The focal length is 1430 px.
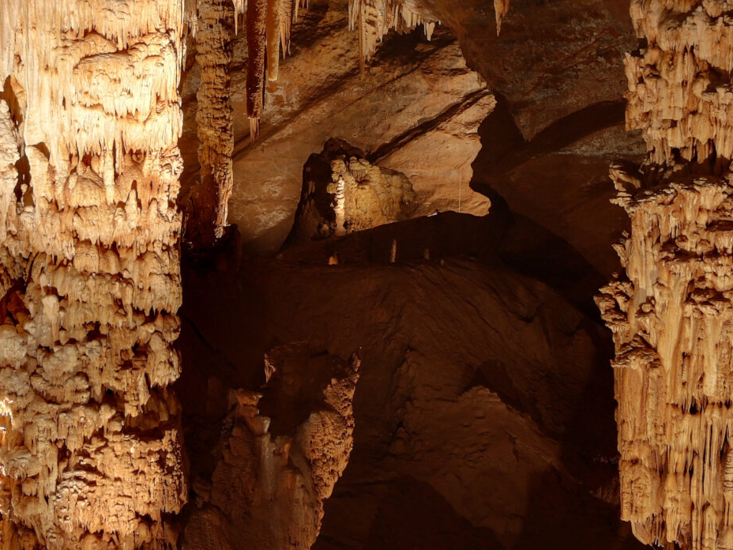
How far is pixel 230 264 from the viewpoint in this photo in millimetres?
12055

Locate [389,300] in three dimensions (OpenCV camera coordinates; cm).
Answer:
(17, 20, 1171)

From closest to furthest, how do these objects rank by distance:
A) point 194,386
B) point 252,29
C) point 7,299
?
point 252,29 < point 7,299 < point 194,386

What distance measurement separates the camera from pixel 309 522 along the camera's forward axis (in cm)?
627

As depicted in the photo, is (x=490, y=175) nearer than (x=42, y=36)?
No

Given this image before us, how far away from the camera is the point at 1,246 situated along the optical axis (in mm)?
5784

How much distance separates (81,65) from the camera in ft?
18.9

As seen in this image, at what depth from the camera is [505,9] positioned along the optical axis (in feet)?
31.5

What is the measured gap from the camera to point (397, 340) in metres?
11.5

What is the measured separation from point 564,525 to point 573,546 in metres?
0.31

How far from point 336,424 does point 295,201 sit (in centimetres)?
693

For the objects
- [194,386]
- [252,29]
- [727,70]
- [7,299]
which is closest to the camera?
[252,29]

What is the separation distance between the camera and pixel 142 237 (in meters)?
5.92

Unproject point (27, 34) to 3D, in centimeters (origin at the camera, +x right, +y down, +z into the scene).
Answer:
(-139, -99, 571)

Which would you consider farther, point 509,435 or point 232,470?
point 509,435

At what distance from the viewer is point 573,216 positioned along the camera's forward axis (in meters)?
12.6

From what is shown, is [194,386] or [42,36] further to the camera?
[194,386]

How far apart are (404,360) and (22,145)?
600cm

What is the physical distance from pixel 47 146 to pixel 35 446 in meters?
1.23

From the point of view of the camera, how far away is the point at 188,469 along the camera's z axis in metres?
6.11

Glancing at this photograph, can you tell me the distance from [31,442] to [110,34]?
1.72 metres

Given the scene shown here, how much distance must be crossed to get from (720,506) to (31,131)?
147 inches

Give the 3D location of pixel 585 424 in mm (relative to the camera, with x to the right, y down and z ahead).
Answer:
(1722, 1181, 11902)
